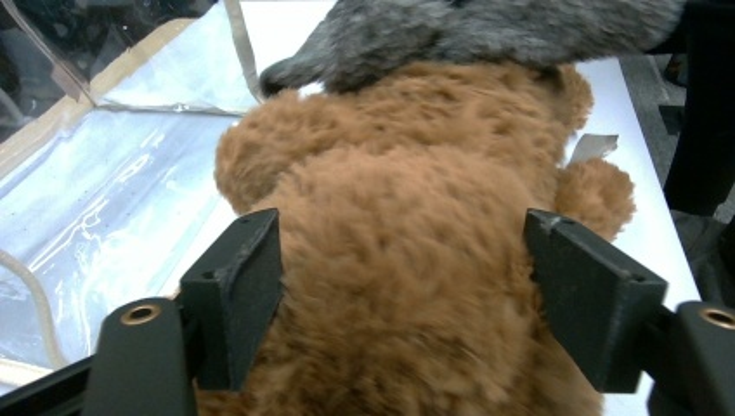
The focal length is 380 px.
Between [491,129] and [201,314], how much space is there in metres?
0.124

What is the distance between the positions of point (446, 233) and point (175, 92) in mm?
352

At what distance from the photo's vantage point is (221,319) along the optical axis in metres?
0.065

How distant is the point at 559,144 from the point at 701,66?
1.149 ft

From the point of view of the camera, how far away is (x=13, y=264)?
0.842 feet

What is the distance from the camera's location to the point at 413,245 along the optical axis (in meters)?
0.095

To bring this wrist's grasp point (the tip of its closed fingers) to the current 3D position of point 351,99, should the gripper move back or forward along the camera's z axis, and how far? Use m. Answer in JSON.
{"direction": "forward", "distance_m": 0.053}

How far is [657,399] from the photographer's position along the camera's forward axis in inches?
2.48

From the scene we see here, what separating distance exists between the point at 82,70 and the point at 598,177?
0.421 meters

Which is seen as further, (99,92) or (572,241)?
(99,92)

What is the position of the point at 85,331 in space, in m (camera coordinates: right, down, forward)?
(-0.164, 0.072, 0.218)

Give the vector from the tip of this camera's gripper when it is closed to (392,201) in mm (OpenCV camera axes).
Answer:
(-3, -9, -11)

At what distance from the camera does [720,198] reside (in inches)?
17.69

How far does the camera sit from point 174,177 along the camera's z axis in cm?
29.8

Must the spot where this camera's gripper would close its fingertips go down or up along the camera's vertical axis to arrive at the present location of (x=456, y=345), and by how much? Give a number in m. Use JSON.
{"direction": "down", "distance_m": 0.025}

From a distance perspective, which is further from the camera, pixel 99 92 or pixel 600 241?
pixel 99 92

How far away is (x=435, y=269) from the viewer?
9.4 centimetres

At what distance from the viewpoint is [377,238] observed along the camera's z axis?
96 millimetres

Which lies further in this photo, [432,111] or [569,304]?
[432,111]

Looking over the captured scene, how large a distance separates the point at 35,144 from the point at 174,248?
0.218 m

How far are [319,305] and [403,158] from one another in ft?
0.187

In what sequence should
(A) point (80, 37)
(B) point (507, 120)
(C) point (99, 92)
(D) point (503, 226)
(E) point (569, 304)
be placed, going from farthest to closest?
1. (C) point (99, 92)
2. (A) point (80, 37)
3. (B) point (507, 120)
4. (D) point (503, 226)
5. (E) point (569, 304)

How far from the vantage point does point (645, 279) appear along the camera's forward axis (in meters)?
0.066

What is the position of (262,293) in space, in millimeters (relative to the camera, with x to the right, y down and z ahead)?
(-23, 19, 82)

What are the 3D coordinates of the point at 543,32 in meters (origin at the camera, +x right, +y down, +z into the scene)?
(0.077, -0.077, 0.163)

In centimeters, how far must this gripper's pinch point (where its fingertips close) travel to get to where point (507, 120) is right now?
6.9

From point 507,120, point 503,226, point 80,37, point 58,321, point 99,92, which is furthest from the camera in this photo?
point 99,92
